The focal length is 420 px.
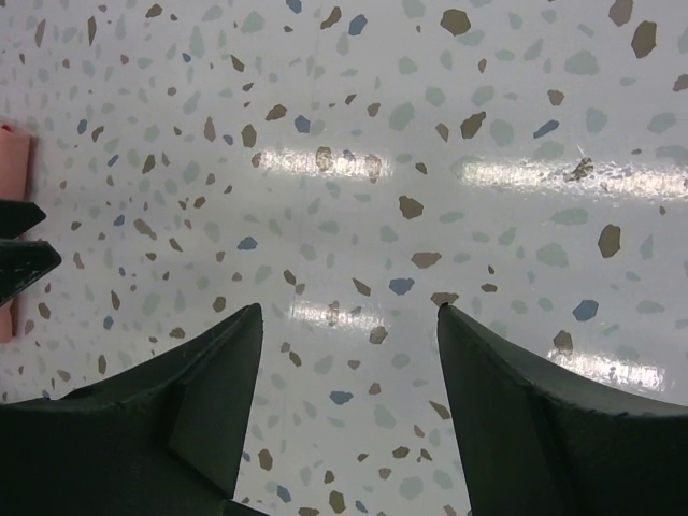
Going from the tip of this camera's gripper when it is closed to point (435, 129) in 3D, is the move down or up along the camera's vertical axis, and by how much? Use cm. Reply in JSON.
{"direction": "up", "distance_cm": 11.2}

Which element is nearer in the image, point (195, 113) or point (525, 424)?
point (525, 424)

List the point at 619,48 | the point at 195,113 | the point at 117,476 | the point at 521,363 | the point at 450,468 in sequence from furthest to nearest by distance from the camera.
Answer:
1. the point at 195,113
2. the point at 450,468
3. the point at 619,48
4. the point at 521,363
5. the point at 117,476

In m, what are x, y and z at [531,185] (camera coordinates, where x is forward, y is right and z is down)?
(0.273, 0.116, -0.051)

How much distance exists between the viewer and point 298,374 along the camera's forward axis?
1.135 ft

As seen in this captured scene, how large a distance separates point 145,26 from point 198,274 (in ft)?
0.75

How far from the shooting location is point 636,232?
254mm

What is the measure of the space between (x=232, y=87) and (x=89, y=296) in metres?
0.26

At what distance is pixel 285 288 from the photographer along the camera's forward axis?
344 millimetres

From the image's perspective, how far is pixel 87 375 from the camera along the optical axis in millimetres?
437

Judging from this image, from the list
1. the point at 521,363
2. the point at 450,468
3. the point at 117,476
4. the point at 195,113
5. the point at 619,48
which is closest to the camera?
the point at 117,476

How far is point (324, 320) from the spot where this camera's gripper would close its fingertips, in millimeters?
188

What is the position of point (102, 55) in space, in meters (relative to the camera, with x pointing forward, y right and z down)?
(0.397, -0.238, -0.199)

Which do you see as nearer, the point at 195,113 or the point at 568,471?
the point at 568,471

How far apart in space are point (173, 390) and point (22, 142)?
48.4 cm

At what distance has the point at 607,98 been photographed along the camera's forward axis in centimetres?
25.4

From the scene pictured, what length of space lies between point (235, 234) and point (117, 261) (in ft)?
0.47

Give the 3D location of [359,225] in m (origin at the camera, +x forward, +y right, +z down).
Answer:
(0.318, 0.005, -0.029)

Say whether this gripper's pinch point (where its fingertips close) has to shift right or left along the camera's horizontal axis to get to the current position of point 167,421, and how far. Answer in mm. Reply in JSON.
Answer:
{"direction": "left", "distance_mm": 31}

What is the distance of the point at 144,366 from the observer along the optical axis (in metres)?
0.09

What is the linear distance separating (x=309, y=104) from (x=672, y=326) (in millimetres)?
287

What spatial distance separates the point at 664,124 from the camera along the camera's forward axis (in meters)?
0.24

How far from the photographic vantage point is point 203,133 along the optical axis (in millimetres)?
362

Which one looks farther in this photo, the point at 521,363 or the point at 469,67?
the point at 469,67

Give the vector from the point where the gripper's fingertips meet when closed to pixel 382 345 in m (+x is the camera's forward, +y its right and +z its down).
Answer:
(0.169, 0.024, 0.043)

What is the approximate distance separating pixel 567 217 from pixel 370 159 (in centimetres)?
13.9

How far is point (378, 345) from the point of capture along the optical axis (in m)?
0.32
